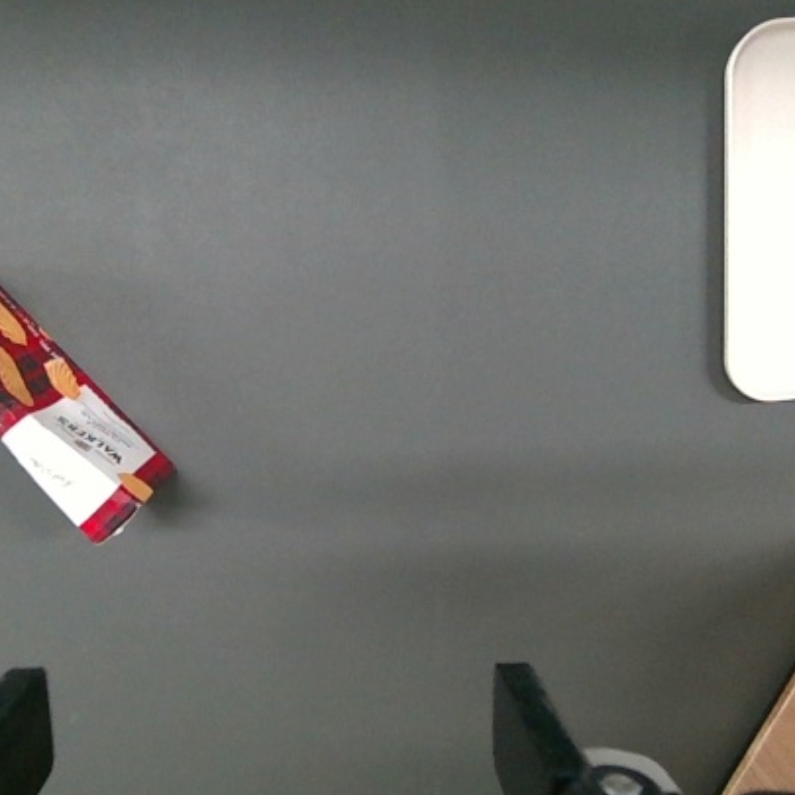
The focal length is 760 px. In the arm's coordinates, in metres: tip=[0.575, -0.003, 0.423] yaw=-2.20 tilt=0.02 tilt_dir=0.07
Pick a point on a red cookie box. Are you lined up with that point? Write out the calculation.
Red cookie box: pixel (14, 397)
Spot straight below the gripper: (309, 413)
Gap right in the image: about -0.187 m
Gap up in the image: about 0.024 m
Image right, in the arm's axes = (cos(yaw), sin(yaw)) = (cos(-2.20), sin(-2.20)) = (-0.589, -0.808)
Image up, in the arm's axes = (-sin(yaw), cos(yaw)) = (0.808, -0.589)
Move = gap right * image right + gap up * image up = -0.187 * (-0.589, -0.808) + 0.024 * (0.808, -0.589) = (0.130, 0.137) m
Target = tip + move = (0.575, -0.003) + (0.130, 0.137) = (0.705, 0.134) m
Distance to move = sqrt(0.130^2 + 0.137^2) = 0.189 m
Lined up (within 0.02 m)? 0.189 >= 0.02, so no
